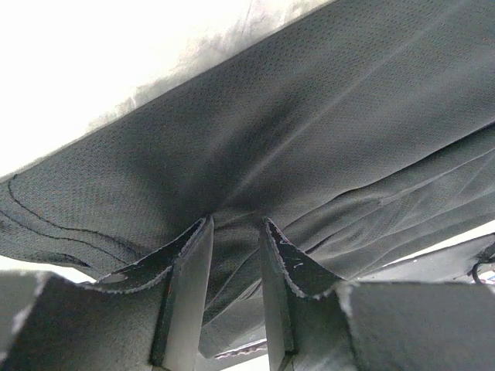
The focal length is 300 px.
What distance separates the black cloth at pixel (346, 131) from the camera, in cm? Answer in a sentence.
The camera sees the black cloth at a depth of 13.7 centimetres.

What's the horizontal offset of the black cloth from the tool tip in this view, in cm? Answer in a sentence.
Compared with the fingertips, the black cloth sits off to the side by 5.1 centimetres right.

